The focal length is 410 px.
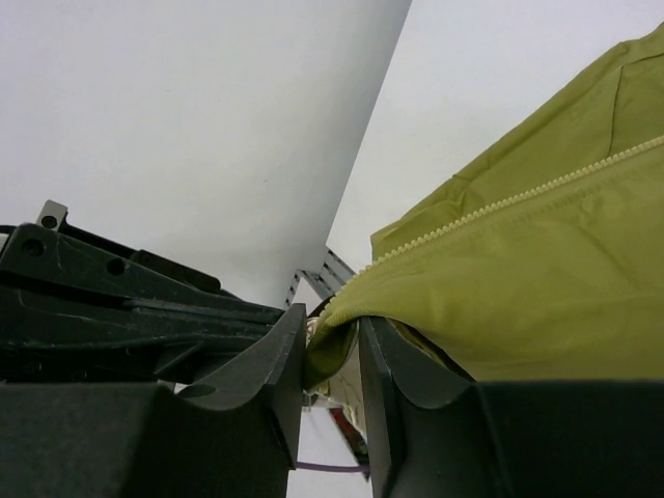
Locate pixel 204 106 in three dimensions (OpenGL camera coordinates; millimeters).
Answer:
(-235, 258, -708)

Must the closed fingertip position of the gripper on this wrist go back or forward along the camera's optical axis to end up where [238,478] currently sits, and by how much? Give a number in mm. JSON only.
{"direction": "back", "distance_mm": 90}

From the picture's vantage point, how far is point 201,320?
170mm

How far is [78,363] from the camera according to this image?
181 mm

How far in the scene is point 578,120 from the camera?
0.36 m

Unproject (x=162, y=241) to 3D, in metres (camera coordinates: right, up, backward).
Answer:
(-0.331, 0.024, -0.760)

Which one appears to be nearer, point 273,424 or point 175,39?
point 273,424

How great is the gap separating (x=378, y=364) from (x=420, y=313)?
53mm

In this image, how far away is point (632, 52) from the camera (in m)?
0.33

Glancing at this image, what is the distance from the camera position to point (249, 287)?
0.87m

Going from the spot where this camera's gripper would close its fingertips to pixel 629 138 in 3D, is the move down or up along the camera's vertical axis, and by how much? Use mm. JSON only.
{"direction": "up", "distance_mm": 113}

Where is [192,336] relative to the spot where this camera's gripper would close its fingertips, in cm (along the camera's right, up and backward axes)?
(-5.9, -1.3, -2.3)

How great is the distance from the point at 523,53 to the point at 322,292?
0.50 metres

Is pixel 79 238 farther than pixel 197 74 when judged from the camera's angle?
No

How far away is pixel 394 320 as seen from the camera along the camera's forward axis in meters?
0.14

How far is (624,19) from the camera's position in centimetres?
36.5

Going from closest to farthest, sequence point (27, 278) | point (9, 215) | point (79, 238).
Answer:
point (27, 278) < point (79, 238) < point (9, 215)

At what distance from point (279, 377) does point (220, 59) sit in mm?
731

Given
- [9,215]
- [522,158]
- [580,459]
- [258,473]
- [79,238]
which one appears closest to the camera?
[580,459]

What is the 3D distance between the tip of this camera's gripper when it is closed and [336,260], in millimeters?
623

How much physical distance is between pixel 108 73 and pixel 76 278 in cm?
60.6

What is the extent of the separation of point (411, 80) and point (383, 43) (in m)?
0.20

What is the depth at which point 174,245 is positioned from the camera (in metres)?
0.77

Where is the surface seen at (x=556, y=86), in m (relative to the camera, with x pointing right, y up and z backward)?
(0.221, 0.170, -0.411)

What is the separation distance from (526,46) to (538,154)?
152 mm

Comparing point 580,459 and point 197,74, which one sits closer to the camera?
point 580,459

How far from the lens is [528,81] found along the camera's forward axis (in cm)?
44.4
